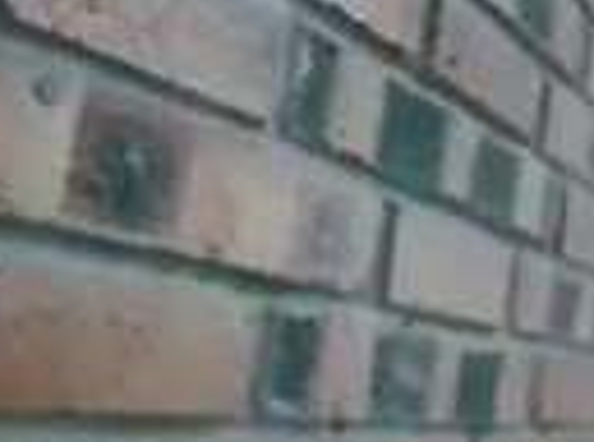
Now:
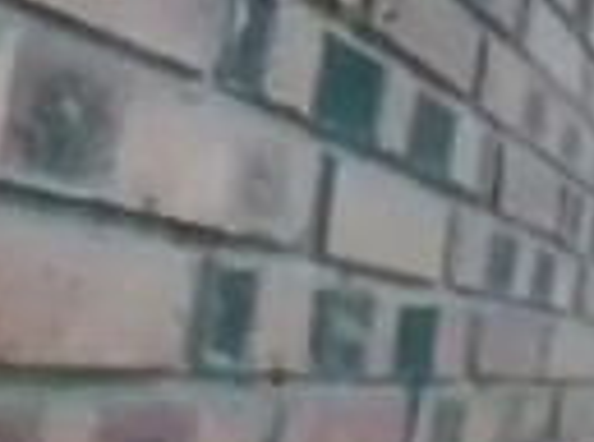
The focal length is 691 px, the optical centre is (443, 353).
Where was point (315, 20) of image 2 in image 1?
[377, 68]
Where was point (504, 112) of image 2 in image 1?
[567, 156]
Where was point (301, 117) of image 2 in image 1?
[364, 164]
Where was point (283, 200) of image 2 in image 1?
[345, 247]
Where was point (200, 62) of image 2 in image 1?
[262, 110]
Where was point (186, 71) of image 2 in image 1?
[248, 120]
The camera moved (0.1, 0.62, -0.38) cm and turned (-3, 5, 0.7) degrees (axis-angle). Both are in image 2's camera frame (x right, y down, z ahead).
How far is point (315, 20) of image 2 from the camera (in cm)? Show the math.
In image 1: (377, 68)
Lens distortion: too large to triangulate
Depth by eye ≈ 30.7 cm
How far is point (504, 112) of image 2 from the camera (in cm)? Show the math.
In image 1: (567, 156)
Lens distortion: too large to triangulate
Depth by eye ≈ 47.3 cm
